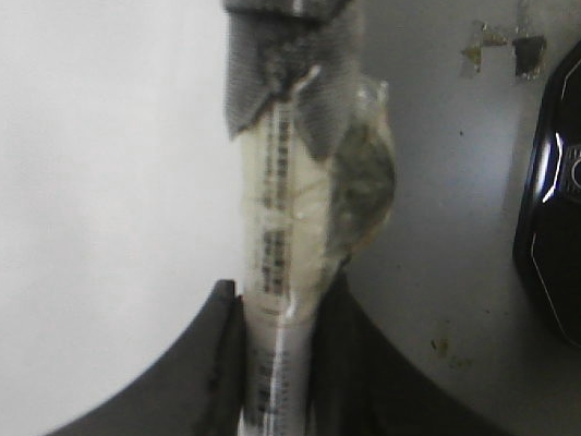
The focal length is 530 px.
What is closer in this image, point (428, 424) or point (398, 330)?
point (428, 424)

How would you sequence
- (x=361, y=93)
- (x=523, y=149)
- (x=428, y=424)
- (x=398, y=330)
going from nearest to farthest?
(x=428, y=424)
(x=361, y=93)
(x=523, y=149)
(x=398, y=330)

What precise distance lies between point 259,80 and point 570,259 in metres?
0.85

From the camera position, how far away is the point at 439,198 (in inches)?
39.35

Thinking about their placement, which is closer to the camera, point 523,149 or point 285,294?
point 285,294

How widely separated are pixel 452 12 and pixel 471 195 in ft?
1.10

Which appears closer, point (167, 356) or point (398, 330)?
point (167, 356)

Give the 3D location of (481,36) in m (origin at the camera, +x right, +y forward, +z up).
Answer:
(0.343, 0.964, 0.327)

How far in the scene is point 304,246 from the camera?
3.84 inches

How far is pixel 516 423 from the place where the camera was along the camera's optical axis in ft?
3.23

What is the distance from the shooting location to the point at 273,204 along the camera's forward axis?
93 millimetres

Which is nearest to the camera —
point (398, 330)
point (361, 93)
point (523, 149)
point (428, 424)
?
point (428, 424)

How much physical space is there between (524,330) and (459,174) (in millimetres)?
299

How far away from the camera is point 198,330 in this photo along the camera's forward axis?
0.327ft

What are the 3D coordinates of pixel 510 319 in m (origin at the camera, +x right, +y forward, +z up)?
(0.394, 0.977, -0.182)

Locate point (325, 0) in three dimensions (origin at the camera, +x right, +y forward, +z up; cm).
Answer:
(0.5, 7.5, 3.1)

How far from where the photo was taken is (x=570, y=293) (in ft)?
2.70

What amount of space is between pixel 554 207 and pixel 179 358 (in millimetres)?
873

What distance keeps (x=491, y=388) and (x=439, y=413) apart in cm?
102.2

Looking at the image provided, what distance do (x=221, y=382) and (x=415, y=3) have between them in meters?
1.04

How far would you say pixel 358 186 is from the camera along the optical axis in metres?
0.10

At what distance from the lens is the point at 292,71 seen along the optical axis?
8.1 cm

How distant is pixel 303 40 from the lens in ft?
0.25
